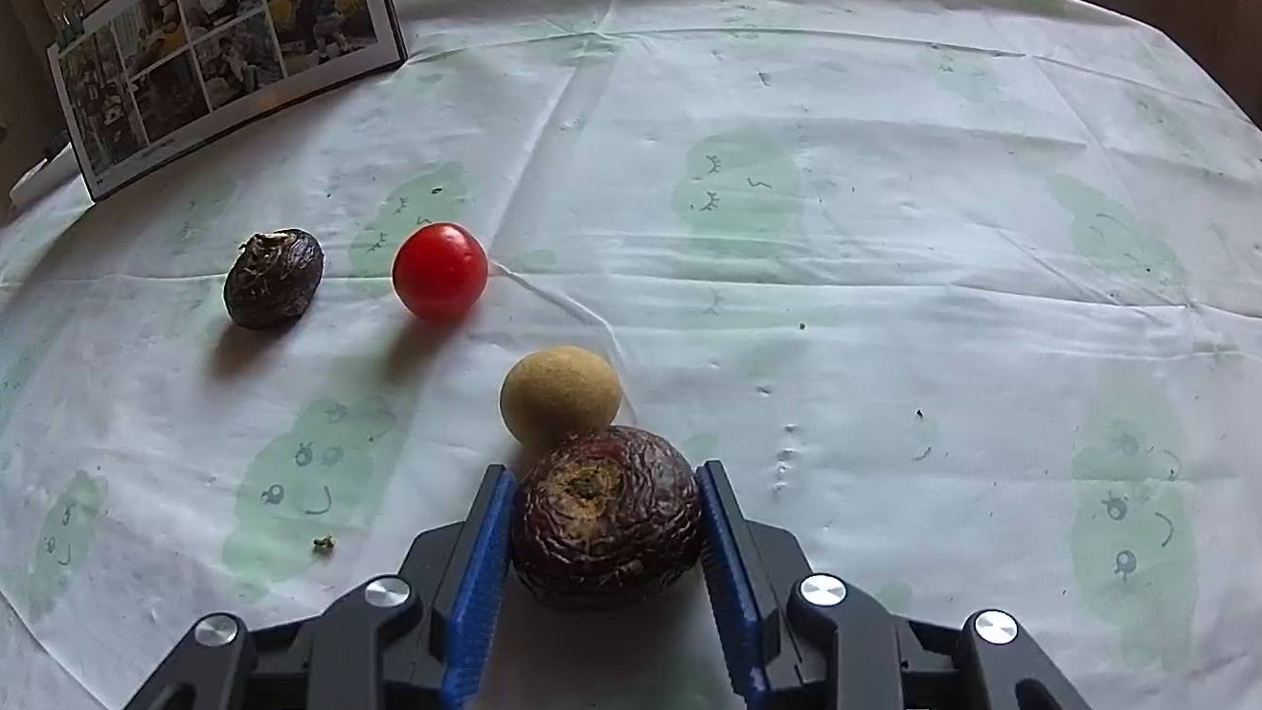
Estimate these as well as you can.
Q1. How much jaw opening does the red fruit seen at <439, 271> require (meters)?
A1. The red fruit seen at <439, 271> is approximately 0.029 m in width.

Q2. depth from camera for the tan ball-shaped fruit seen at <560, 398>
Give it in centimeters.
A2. The distance between the lens and the tan ball-shaped fruit seen at <560, 398> is 12.8 cm.

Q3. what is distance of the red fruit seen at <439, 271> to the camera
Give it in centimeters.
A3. The red fruit seen at <439, 271> lies at roughly 16.5 cm from the camera.

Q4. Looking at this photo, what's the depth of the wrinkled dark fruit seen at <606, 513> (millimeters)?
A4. The camera sees the wrinkled dark fruit seen at <606, 513> at a depth of 100 mm.

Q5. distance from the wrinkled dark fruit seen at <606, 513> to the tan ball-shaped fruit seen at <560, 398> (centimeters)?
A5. The actual distance between the wrinkled dark fruit seen at <606, 513> and the tan ball-shaped fruit seen at <560, 398> is close to 3.5 cm.

